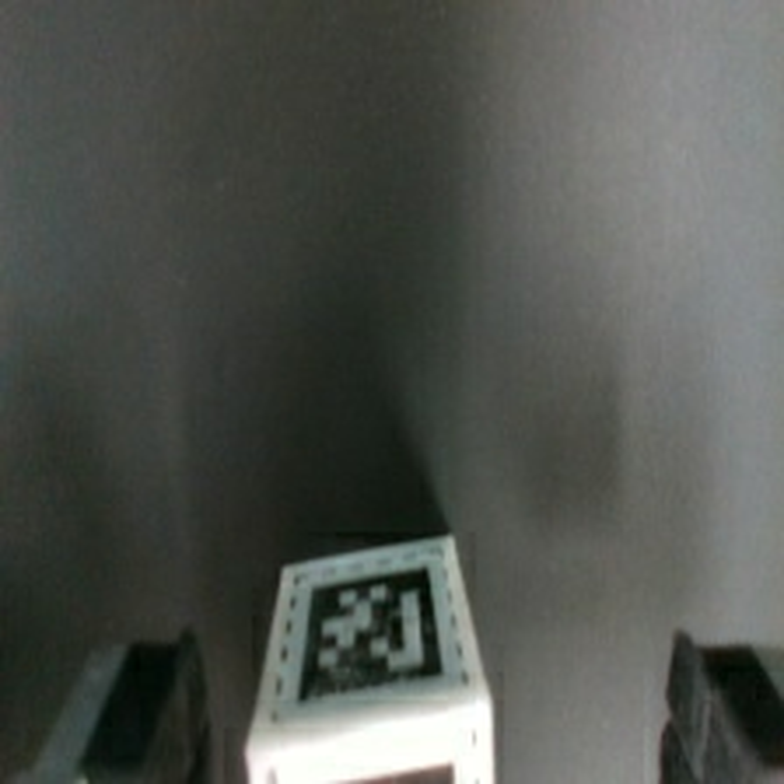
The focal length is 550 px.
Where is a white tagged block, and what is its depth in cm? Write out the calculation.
Location: (372, 666)
Opposite edges: (267, 659), (477, 659)
Size in pixels = 477 - 267 = 210 px
Actual size: about 3.0 cm
Depth = focal length * actual size / size in pixels = 550 * 3.0 / 210 = 7.9 cm
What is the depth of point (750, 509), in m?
0.105
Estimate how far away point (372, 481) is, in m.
0.099
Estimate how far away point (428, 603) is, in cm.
8.7
